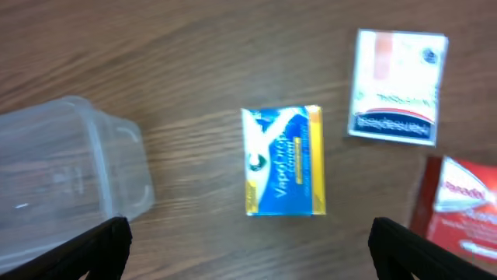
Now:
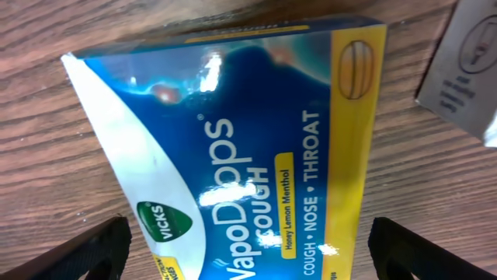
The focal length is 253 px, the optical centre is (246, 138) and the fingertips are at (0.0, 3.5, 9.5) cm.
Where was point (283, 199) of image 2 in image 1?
[297, 154]
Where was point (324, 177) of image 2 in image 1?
[310, 146]
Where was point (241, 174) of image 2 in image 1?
[285, 144]
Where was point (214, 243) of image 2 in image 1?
[272, 173]
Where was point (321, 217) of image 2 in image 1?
[310, 163]
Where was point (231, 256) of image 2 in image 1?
[278, 180]
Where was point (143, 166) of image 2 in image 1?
[256, 139]
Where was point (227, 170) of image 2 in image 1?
[281, 142]
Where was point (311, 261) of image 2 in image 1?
[307, 187]
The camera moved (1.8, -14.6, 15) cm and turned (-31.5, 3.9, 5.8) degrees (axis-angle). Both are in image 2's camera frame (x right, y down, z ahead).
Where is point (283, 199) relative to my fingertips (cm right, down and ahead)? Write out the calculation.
Match in image 1: (297, 154)
Lens distortion: small
Corrected for the turn = (297, 154) rotated by (31.5, -3.9, -5.8) degrees = (278, 0)
Shift in y = 0 − 199 = -199 px
Pixels from centre = 0 − 138 = -138 px
Depth = (focal length × move down − pixels from centre × move ahead) ÷ shift = (253 × (-14.6) − (-138) × 15) ÷ (-199) = (-3693.8 − (-2070)) ÷ (-199) = -1623.8 ÷ (-199) = 8.2 cm
Right of the camera = (x − centre x) × depth ÷ focal length = (283 − 246) × 8.2 ÷ 253 = 1.2 cm
Down from the camera = (y − centre y) × depth ÷ focal length = (199 − 138) × 8.2 ÷ 253 = 2.0 cm
From the fingertips = (right, down, depth) − fingertips = (1.2, 2.0, 8.2) − (0.0, 3.5, 9.5) = (1.2, -1.5, -1.3) cm
Between the fingers? no
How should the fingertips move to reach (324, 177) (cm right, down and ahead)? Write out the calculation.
Match in image 1: (310, 146)
Lens distortion: small
Corrected for the turn = (310, 146) rotated by (31.5, -3.9, -5.8) degrees = (293, -12)
Shift in y = -12 − 177 = -189 px
Pixels from centre = -12 − 138 = -150 px
Depth = (focal length × move down − pixels from centre × move ahead) ÷ shift = (253 × (-14.6) − (-150) × 15) ÷ (-189) = (-3693.8 − (-2250)) ÷ (-189) = -1443.8 ÷ (-189) = 7.6 cm
Right of the camera = (x − centre x) × depth ÷ focal length = (324 − 246) × 7.6 ÷ 253 = 2.3 cm
Down from the camera = (y − centre y) × depth ÷ focal length = (177 − 138) × 7.6 ÷ 253 = 1.2 cm
From the fingertips = (right, down, depth) − fingertips = (2.3, 1.2, 7.6) − (0.0, 3.5, 9.5) = (2.3, -2.3, -1.9) cm
Between the fingers? no
